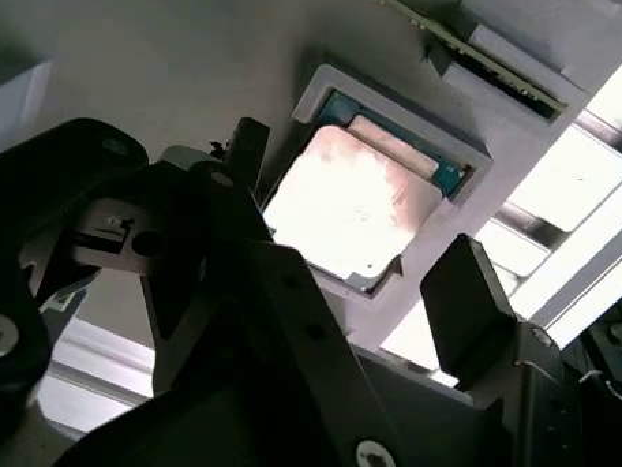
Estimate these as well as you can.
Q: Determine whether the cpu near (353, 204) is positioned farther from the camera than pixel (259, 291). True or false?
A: true
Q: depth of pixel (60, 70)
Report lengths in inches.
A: 6.2 inches
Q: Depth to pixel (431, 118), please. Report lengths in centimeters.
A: 15.4 centimeters
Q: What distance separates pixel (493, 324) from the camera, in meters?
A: 0.121 meters
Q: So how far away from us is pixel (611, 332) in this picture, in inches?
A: 48.2 inches
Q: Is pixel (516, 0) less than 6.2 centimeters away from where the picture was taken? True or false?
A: false
